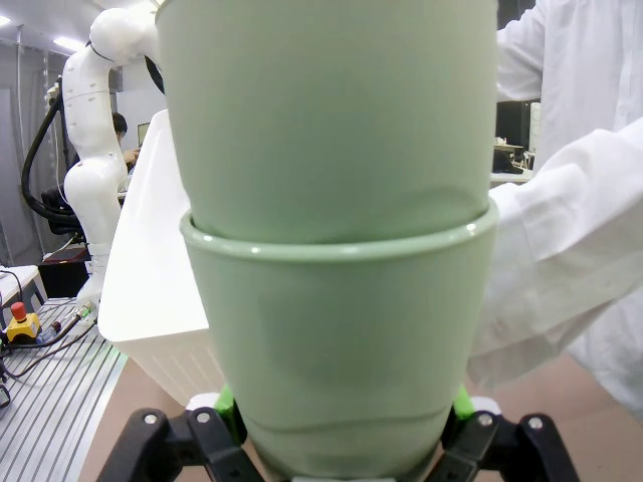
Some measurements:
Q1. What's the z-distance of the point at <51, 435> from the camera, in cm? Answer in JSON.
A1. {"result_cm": 44}

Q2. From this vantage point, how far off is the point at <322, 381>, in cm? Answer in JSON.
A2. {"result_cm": 7}

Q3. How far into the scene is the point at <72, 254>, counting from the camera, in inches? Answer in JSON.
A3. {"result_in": 81}

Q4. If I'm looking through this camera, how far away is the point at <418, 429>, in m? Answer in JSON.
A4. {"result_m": 0.09}

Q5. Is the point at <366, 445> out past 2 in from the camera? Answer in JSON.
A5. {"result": true}

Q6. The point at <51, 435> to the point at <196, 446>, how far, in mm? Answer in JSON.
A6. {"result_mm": 618}

